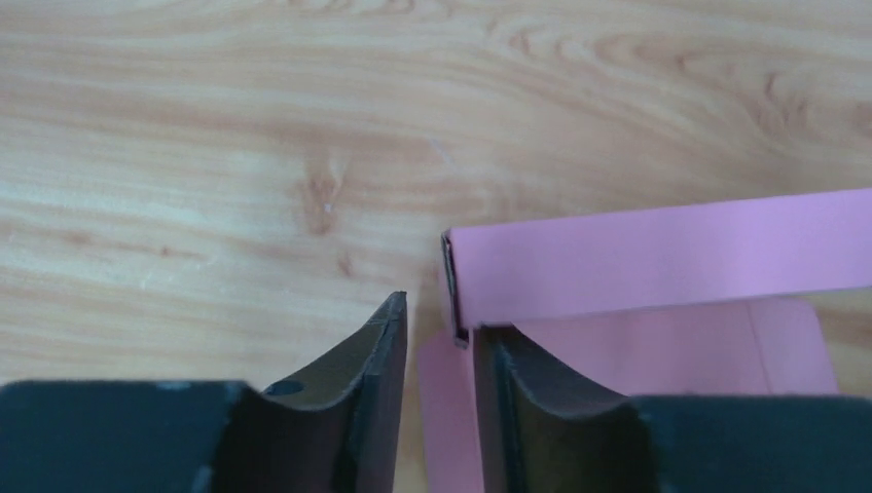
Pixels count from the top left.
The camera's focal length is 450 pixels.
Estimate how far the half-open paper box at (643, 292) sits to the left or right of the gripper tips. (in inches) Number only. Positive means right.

1.8

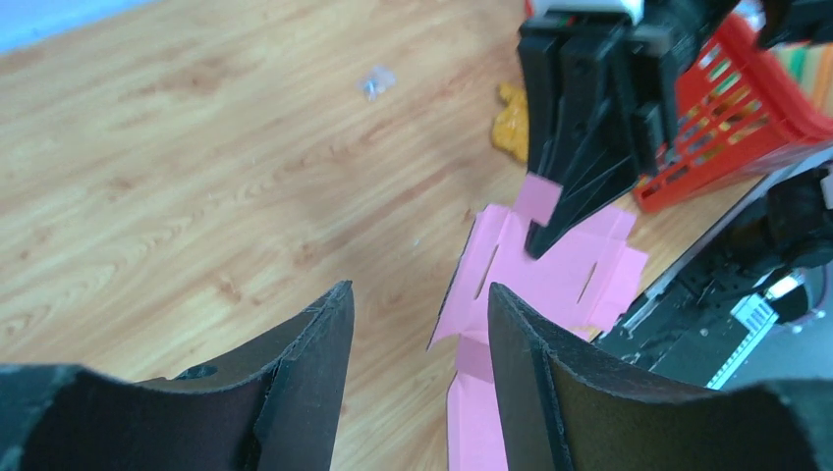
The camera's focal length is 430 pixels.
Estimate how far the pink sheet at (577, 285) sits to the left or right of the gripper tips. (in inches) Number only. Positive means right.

4.2

